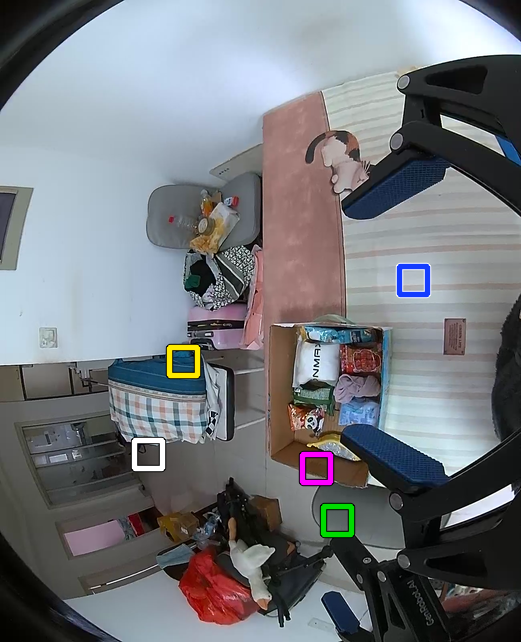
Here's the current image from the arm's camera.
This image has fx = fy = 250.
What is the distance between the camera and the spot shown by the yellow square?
121.0cm
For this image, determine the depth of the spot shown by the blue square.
46.1cm
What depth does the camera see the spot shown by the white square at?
300.8cm
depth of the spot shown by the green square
45.5cm
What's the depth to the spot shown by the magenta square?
50.1cm
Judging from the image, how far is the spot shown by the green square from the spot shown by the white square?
357.7cm
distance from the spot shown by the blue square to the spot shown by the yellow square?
110.5cm
